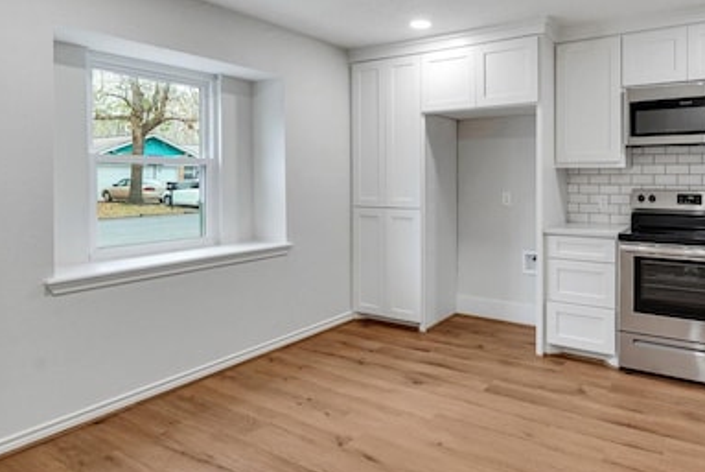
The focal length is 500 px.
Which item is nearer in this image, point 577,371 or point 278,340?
point 577,371

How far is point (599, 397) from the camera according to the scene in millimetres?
2972

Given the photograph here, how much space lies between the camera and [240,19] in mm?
3567

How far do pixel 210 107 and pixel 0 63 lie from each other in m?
1.52

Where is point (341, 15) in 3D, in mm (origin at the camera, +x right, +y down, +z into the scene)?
(-69, -1575, 3479)

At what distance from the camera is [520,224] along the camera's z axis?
4.36m

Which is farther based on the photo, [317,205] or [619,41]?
[317,205]

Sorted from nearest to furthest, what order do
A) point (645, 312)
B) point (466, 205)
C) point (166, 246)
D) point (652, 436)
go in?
1. point (652, 436)
2. point (645, 312)
3. point (166, 246)
4. point (466, 205)

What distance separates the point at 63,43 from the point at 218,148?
4.00 feet

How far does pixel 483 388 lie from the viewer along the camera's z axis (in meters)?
3.19

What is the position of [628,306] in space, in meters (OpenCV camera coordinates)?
(1.86, 0.48, 3.22)

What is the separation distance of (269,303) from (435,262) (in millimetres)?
1441

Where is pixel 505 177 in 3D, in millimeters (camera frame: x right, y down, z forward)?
(1403, -533, 4399)

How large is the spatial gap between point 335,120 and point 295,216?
95 centimetres

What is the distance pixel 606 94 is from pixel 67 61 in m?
3.52

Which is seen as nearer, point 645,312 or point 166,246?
point 645,312

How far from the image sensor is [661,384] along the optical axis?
3095 millimetres

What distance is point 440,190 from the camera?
441 cm

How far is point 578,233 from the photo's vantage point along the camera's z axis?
132 inches

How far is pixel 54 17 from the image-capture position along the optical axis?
2.70m

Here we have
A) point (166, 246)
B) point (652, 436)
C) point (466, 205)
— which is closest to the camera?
point (652, 436)

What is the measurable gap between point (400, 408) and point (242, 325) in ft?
4.60

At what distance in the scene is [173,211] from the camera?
384 centimetres
